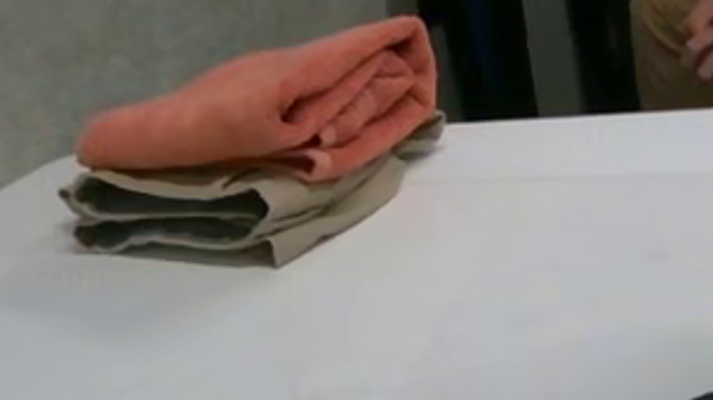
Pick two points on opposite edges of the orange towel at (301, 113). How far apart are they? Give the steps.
Actual size ≈ 25.7 cm
Edges: (93, 167), (435, 79)
Size in the image = √((435 - 93)² + (167 - 79)²) = 353 px
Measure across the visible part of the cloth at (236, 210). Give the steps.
Actual size ≈ 24.3 cm
Edges: (76, 237), (398, 183)
Size in the image = √((398 - 76)² + (237 - 183)²) = 326 px
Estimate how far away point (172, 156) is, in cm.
62.9
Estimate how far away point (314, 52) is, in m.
0.627
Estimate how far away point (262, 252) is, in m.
0.624
